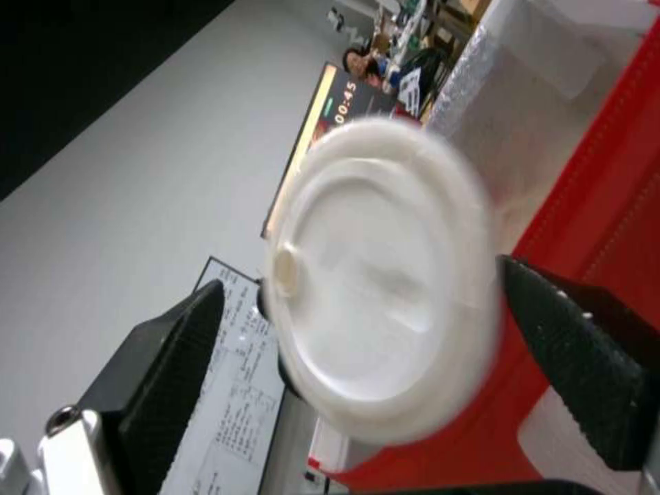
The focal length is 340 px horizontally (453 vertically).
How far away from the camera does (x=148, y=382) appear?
76 millimetres

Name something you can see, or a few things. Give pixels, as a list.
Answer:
- white lid (381, 275)

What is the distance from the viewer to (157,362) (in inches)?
3.14

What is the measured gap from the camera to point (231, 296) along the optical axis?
254.4 cm
